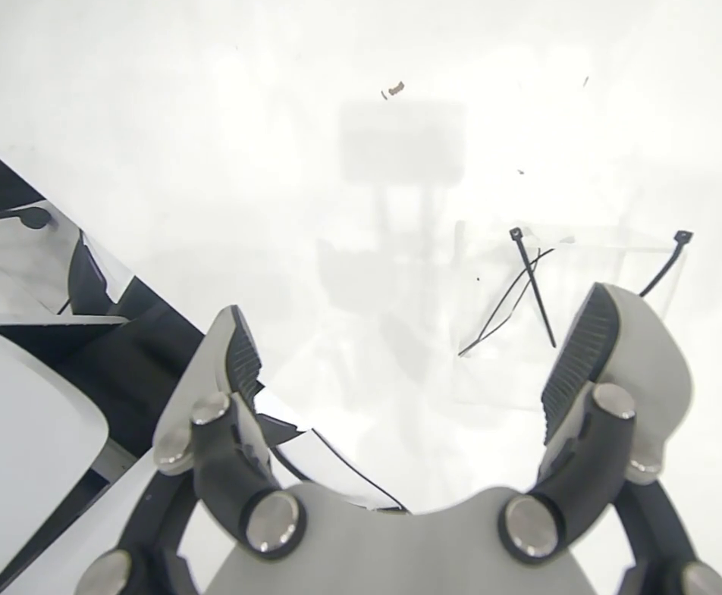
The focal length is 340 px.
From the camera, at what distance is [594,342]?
0.085 m

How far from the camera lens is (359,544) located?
0.058 m

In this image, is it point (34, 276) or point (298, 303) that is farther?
point (34, 276)

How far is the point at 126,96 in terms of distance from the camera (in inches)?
8.13

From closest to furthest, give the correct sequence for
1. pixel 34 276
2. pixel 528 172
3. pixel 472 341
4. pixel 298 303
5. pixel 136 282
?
pixel 528 172 < pixel 472 341 < pixel 298 303 < pixel 136 282 < pixel 34 276

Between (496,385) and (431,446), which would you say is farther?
(431,446)

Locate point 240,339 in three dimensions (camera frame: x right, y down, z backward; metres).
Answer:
(-0.037, 0.013, -0.115)

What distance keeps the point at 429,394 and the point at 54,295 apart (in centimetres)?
148.6

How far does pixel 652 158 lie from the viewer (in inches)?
5.72

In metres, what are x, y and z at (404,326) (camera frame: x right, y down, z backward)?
(0.030, 0.018, -0.218)

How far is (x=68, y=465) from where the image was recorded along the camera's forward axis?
0.835ft

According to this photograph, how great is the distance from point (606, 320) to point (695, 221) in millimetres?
130

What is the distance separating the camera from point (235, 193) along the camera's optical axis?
0.213 meters

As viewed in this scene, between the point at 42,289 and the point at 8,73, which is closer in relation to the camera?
the point at 8,73

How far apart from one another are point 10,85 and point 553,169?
31.6 cm

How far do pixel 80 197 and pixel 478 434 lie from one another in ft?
1.018

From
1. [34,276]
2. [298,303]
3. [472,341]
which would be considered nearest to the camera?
[472,341]

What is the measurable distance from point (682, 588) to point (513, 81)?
0.183 meters

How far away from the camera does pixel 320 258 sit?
8.46 inches

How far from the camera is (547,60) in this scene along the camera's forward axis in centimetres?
14.3

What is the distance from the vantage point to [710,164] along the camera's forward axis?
0.458 feet

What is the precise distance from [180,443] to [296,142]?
0.522 feet

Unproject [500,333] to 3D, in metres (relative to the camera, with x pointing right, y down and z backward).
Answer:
(0.088, 0.022, -0.202)
